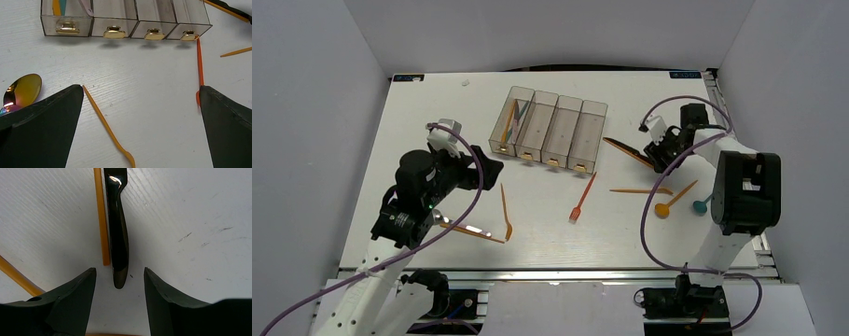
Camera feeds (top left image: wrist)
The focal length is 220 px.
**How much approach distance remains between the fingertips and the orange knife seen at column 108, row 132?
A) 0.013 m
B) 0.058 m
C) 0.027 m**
B)

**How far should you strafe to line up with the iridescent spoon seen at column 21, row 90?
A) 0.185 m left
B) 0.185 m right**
A)

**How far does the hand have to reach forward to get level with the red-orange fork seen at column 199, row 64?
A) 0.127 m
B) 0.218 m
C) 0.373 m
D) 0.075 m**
B)

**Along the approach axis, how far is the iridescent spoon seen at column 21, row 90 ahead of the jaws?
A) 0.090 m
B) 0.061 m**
A)

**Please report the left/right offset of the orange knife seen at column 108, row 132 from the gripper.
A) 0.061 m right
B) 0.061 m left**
B)

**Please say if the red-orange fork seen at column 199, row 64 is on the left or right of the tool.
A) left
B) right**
B)

